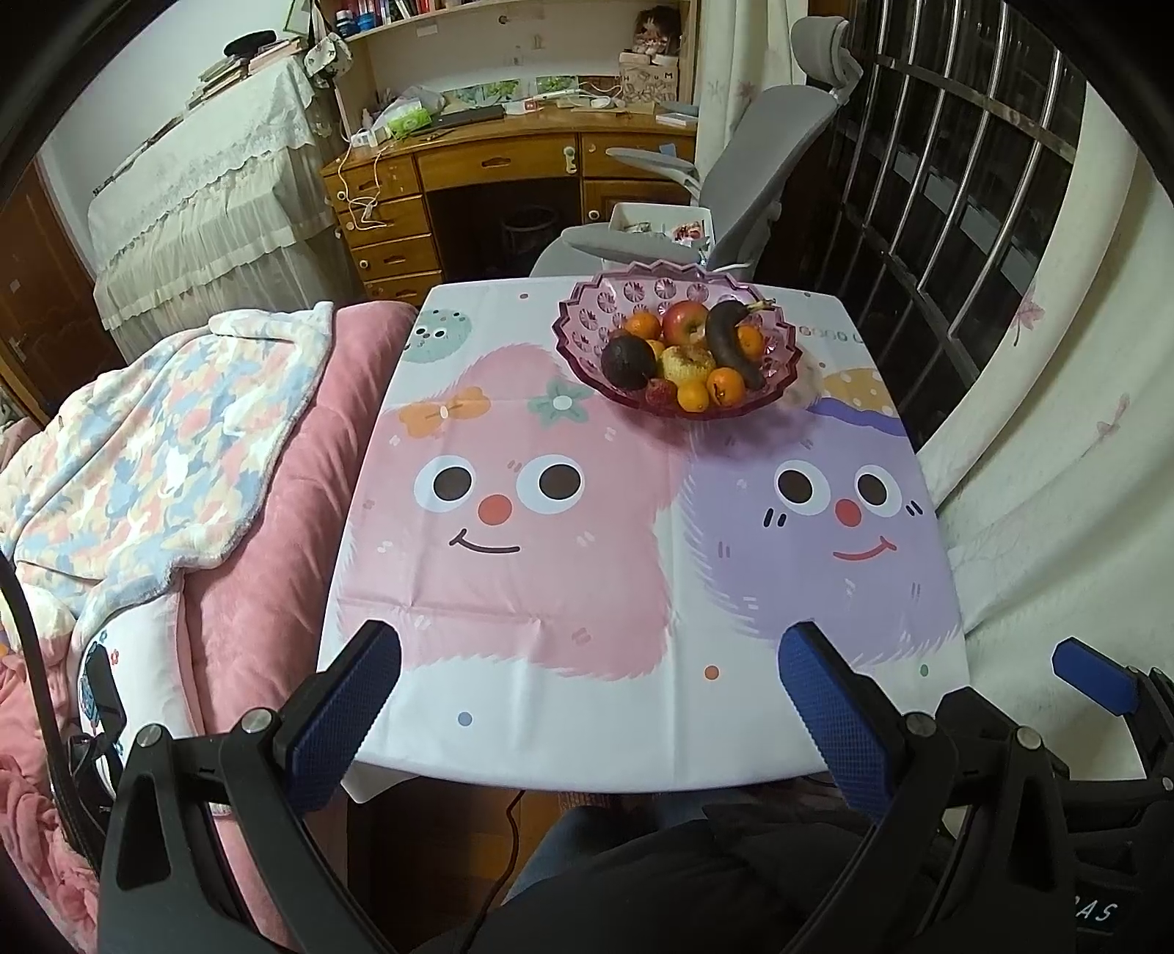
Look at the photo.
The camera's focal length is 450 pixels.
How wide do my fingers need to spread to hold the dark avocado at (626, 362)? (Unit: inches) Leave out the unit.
2.2
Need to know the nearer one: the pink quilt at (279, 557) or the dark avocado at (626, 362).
dark avocado
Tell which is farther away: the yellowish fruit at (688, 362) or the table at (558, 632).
yellowish fruit
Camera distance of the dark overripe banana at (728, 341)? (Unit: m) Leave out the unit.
0.442
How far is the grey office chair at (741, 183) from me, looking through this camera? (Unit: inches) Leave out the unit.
25.8
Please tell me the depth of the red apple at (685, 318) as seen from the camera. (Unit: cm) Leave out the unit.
48.5
